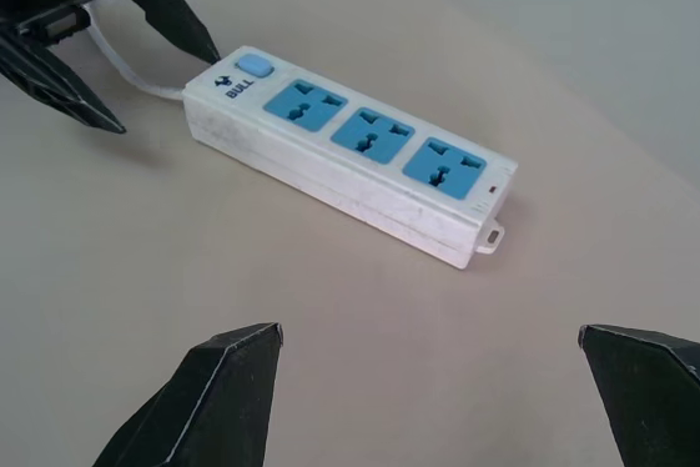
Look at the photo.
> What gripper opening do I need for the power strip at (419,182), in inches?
2.4 inches
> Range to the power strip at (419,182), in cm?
22.7 centimeters
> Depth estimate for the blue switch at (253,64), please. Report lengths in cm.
25.8 centimeters
